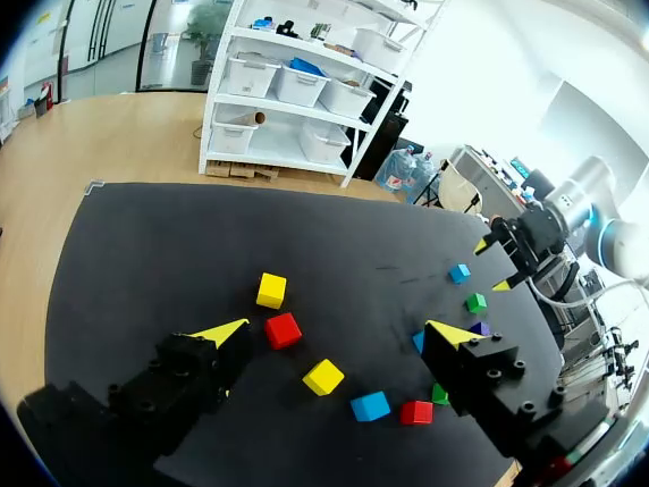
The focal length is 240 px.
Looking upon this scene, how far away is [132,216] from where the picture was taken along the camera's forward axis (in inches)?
10.85

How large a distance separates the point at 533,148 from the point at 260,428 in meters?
4.23

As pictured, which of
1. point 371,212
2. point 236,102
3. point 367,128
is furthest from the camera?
point 367,128

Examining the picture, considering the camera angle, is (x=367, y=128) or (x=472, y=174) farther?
(x=472, y=174)

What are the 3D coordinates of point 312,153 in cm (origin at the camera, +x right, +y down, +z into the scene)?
(-9.1, -65.1, 165.3)

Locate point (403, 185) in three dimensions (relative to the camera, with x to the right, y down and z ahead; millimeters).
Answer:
(770, -566, 2205)

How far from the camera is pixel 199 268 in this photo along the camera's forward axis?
28.1cm

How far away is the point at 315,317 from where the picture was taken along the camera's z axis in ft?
1.00

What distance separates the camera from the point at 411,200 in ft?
7.24

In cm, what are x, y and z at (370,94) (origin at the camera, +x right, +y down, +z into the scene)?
(29.4, -98.3, 134.0)

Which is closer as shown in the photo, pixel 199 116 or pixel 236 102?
pixel 236 102

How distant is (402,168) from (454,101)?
1252 mm

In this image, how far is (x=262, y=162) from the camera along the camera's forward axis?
1.53m

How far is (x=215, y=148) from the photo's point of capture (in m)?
1.36

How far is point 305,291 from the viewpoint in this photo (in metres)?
0.33

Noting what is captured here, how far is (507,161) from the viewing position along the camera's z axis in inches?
105.89

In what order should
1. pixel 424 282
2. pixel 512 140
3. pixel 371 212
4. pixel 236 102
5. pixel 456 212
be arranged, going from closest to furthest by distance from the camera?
pixel 424 282 < pixel 371 212 < pixel 456 212 < pixel 236 102 < pixel 512 140

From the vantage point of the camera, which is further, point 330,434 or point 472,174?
point 472,174

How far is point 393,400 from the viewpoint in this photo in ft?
0.84

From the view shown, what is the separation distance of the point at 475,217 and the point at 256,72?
51.61 inches

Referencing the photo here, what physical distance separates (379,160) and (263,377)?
209.7 cm

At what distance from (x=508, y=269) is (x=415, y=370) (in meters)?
0.60

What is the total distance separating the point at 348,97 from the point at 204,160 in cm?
103.5
